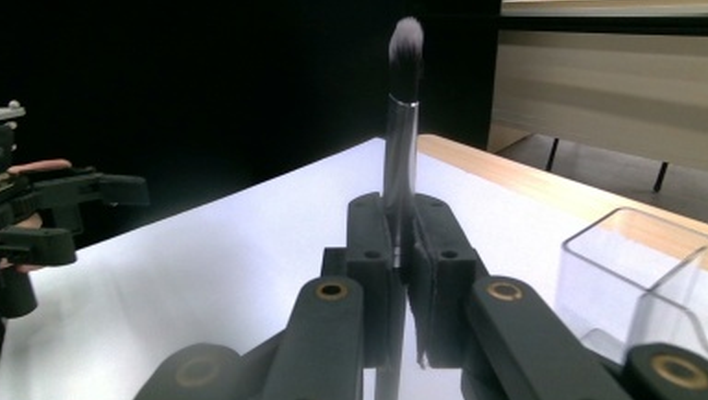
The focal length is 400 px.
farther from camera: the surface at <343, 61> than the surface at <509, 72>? No
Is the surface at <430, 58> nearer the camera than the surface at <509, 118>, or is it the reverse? surface at <430, 58>
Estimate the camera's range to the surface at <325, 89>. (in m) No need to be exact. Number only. 1.1
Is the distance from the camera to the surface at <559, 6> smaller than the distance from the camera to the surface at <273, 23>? No
